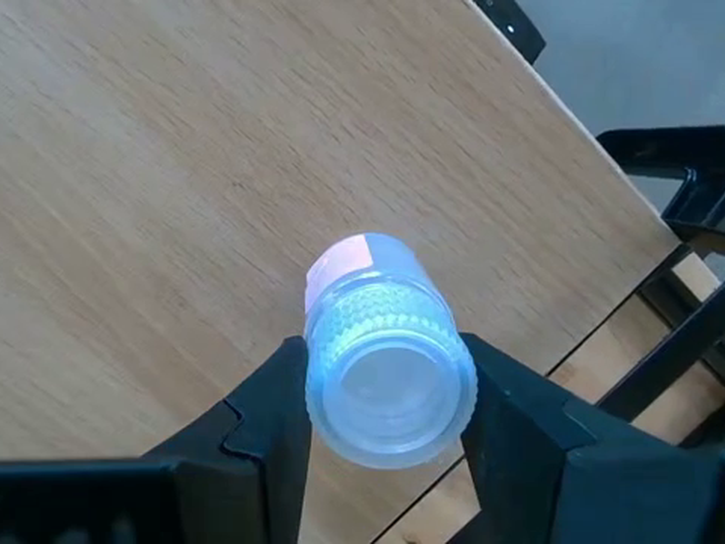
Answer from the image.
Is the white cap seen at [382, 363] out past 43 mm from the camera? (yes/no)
yes

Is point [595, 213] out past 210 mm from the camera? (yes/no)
no

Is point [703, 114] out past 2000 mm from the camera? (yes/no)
no

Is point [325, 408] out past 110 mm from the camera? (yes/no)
no

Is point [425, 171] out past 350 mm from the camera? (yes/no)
no

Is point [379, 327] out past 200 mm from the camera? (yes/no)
no

